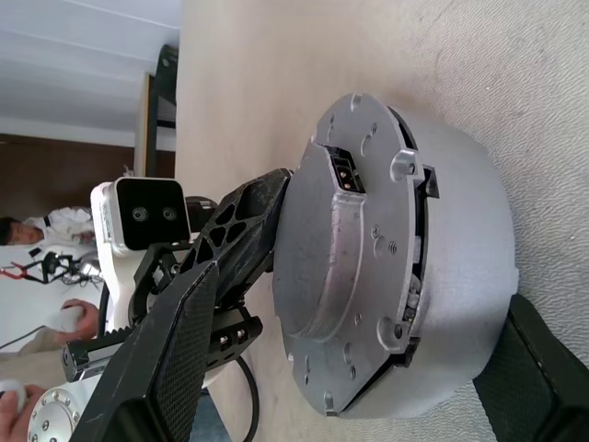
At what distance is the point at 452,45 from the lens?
107mm

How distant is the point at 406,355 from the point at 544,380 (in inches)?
0.91

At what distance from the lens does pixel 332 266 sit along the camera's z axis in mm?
86

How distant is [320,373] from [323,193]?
0.158ft

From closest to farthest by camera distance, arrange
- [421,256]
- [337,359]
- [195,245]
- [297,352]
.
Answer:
[421,256], [337,359], [297,352], [195,245]

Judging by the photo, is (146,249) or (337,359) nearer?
(337,359)

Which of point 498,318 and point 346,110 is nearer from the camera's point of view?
point 498,318

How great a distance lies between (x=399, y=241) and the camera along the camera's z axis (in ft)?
0.234

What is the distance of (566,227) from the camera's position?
7.9 centimetres

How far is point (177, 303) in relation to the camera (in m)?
0.078

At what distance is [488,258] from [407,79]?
0.077m

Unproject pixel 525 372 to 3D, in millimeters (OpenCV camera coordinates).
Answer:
(44, 28, 66)

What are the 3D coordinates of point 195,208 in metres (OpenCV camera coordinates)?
(-0.054, -0.006, 0.208)

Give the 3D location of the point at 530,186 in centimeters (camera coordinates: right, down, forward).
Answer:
(5.7, -0.8, 8.6)

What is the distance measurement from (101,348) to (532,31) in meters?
0.189

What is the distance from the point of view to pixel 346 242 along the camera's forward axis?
0.282 ft

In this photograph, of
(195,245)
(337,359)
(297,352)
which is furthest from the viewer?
(195,245)

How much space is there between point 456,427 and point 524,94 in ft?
0.298

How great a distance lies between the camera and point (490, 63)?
0.096 metres

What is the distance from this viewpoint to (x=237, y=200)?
0.136 metres

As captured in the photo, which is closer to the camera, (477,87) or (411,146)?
(411,146)

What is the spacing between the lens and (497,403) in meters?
0.074
